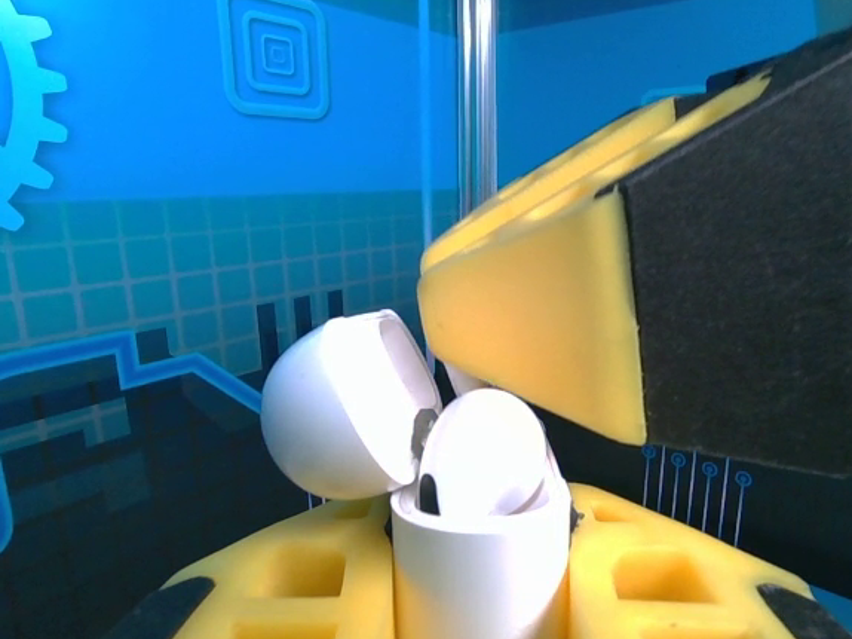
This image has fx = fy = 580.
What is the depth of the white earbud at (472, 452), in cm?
7.1
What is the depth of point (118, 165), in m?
0.46
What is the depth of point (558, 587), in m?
0.06
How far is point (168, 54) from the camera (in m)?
0.48
